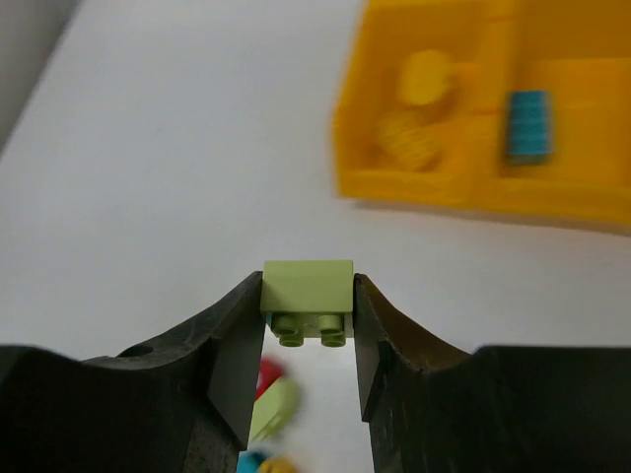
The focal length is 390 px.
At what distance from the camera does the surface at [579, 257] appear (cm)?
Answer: 30.1 centimeters.
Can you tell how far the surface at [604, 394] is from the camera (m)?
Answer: 0.031 meters.
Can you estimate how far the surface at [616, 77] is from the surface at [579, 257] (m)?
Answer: 0.168 meters.
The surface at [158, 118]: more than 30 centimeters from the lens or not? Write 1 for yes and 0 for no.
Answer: 1
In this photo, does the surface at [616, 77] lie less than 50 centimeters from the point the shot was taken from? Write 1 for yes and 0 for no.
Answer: 1
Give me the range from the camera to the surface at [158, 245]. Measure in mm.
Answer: 436 millimeters.
